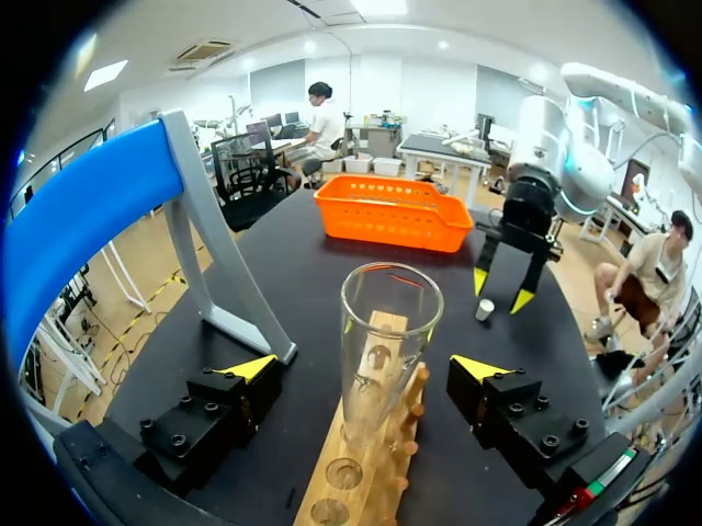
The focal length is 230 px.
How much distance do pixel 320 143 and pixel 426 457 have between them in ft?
8.244

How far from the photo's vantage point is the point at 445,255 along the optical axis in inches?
16.23

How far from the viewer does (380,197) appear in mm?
509

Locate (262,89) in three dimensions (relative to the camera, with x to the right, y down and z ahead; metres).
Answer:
(-2.455, -4.573, 4.031)

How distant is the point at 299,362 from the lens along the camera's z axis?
0.811 feet

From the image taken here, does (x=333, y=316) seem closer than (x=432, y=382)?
No

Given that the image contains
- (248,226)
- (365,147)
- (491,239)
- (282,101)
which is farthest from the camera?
(282,101)

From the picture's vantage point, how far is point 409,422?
0.558 feet

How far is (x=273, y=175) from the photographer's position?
1473mm

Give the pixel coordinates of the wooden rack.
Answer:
[361, 466]

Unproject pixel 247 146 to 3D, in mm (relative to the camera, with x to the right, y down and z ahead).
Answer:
(-879, -978, 1442)

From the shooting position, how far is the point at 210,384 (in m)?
0.065

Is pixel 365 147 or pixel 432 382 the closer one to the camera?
pixel 432 382

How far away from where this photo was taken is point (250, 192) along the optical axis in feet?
5.154

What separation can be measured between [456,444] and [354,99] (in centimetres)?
530.4

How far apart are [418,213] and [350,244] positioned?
0.138m

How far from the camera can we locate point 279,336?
0.736ft

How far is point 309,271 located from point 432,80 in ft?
16.886

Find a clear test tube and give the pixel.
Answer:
[392,319]
